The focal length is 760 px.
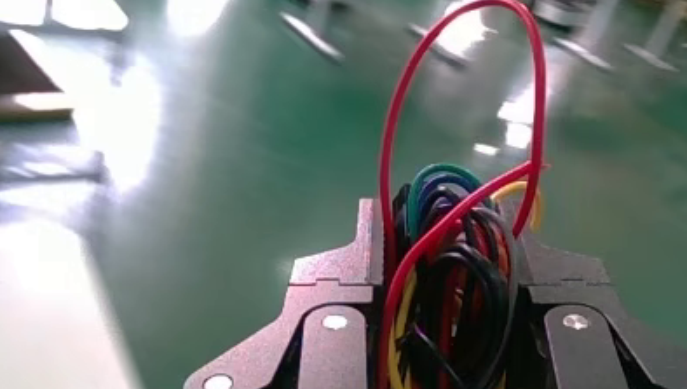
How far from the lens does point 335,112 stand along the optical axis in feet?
11.122

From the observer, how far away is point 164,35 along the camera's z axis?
3558 mm

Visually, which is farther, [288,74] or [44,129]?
[288,74]

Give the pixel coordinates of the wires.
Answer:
[452, 346]

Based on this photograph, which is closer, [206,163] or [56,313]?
[56,313]

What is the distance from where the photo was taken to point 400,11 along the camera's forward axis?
510.3cm

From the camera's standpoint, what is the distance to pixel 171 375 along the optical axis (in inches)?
71.82

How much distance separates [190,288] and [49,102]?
2.004 feet

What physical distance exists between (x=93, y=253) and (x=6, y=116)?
494mm

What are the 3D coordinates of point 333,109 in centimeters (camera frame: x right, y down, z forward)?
(-3.7, -38.1, 343.1)

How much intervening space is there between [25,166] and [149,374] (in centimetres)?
54.9

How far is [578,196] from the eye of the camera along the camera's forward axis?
3.387 metres

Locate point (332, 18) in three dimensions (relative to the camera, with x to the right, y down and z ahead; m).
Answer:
(-0.060, -1.042, 4.550)

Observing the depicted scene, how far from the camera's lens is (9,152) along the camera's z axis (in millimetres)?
1728

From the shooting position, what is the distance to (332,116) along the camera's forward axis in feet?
11.016

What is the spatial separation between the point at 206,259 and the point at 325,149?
37.81 inches

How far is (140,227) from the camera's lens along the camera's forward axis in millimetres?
2278

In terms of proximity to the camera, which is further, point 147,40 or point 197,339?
point 147,40
